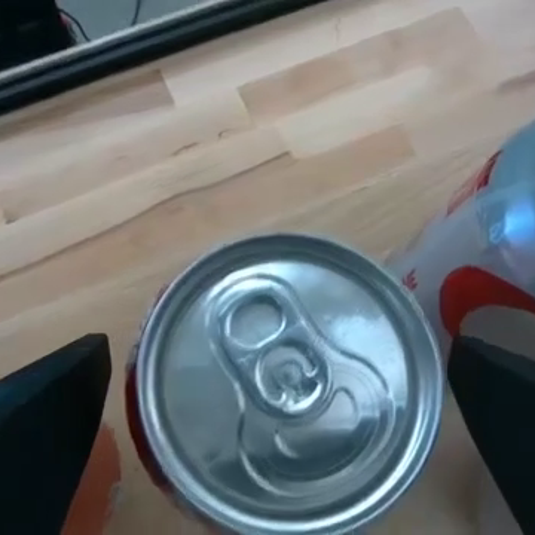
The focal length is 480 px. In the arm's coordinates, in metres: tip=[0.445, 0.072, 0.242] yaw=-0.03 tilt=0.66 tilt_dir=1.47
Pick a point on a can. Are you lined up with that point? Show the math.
Can: pixel (290, 439)
Spot straight below the gripper: (234, 404)
Error right in the image ≈ 0.000 m
Error up in the image ≈ -0.017 m
Image right, in the arm's axes = (cos(yaw), sin(yaw)) = (cos(-0.03), sin(-0.03)) = (1.000, -0.030)
Image up, in the arm's axes = (-sin(yaw), cos(yaw)) = (0.030, 1.000)
Move = error right × image right + error up × image up = 0.000 × (1.000, -0.030) + (-0.017) × (0.030, 1.000) = (-0.001, -0.017) m
New position = tip + move = (0.445, 0.072) + (-0.001, -0.017) = (0.444, 0.055) m
Distance to move = √((-0.001)² + (-0.017)²) = 0.017 m
Lined up (within 0.02 m)? 0.017 < 0.02, so yes
